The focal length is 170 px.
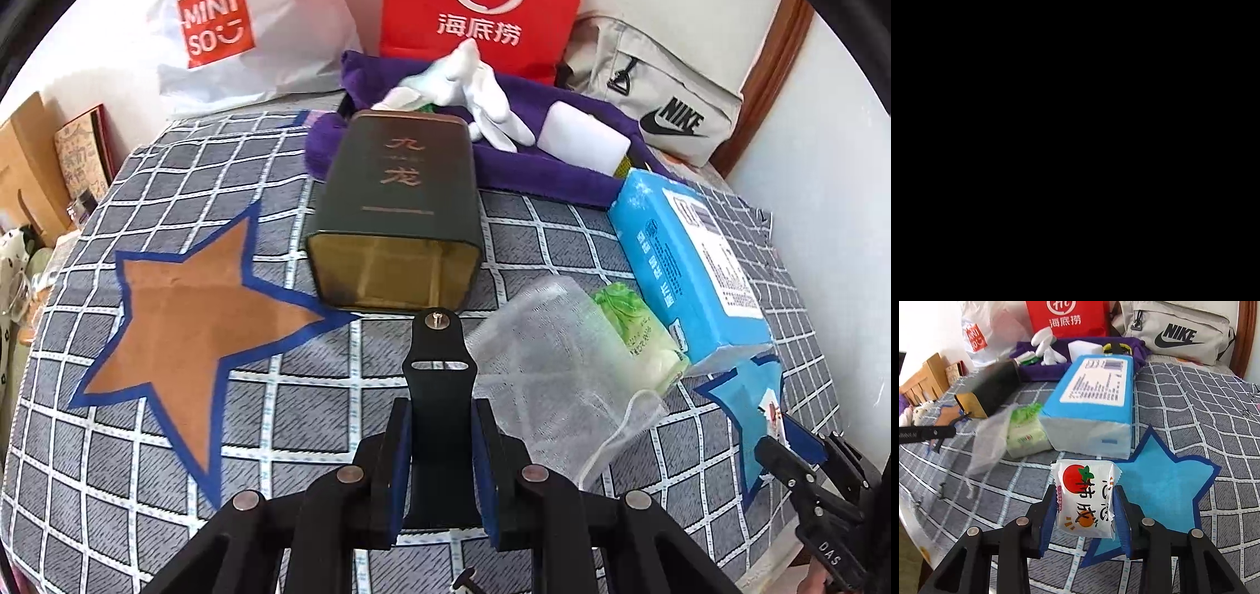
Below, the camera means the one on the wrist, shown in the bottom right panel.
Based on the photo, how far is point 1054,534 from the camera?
137 millimetres

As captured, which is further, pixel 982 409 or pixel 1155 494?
pixel 982 409

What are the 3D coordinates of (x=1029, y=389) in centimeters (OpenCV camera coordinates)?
(-9.9, -11.3, 30.5)

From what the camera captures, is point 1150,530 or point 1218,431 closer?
point 1150,530

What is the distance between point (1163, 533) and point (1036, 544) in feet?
0.191

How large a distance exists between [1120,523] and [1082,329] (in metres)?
0.485

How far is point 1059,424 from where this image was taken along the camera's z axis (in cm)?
16.0

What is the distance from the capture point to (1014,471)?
18.5 centimetres

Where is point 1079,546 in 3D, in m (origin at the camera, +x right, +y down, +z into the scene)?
(-0.001, 0.085, 0.127)

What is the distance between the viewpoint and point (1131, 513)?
0.269 ft

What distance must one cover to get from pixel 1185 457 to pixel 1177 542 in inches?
4.87

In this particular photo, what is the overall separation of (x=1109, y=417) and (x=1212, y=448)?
13.7 centimetres

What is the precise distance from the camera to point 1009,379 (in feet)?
0.951

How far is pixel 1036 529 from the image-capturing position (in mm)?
71

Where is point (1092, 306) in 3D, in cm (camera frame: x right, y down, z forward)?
(3.0, -37.5, 33.1)

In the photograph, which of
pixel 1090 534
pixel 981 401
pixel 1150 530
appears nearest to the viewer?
pixel 1150 530

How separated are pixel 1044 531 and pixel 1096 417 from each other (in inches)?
4.05

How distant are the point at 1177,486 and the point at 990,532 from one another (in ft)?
0.519

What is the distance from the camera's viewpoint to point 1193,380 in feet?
0.896

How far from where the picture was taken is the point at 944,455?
0.734ft

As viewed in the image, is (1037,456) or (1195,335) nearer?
(1037,456)

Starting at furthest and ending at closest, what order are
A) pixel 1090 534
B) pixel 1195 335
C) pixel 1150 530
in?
pixel 1195 335 > pixel 1090 534 > pixel 1150 530

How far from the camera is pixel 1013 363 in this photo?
11.34 inches
